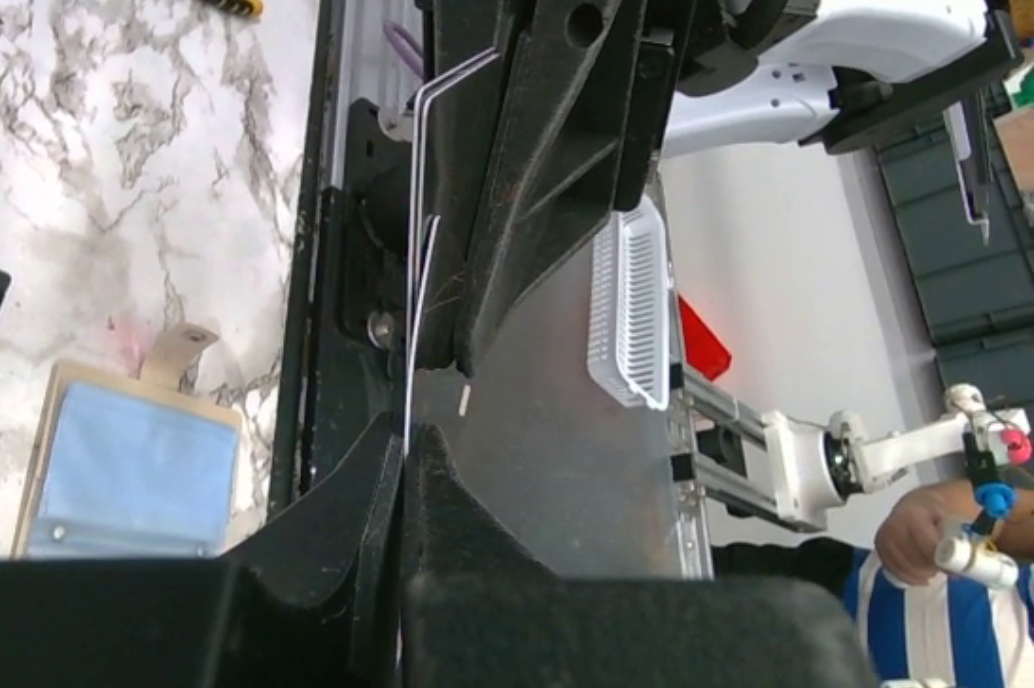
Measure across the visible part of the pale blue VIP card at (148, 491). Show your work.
Actual size ≈ 9.3 cm
Opposite edges: (47, 467), (229, 511)
Size in the image = √((229 − 47)² + (511 − 467)²) = 187 px
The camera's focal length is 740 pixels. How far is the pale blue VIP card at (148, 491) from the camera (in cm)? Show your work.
Depth = focal length × actual size ÷ size in the image = 740 × 9.3 ÷ 187 = 36.8 cm
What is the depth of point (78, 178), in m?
0.382
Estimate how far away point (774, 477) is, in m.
1.008
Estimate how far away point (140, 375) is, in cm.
37.8
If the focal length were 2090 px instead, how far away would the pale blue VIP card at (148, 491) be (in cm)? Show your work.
Depth = focal length × actual size ÷ size in the image = 2090 × 9.3 ÷ 187 = 103.9 cm
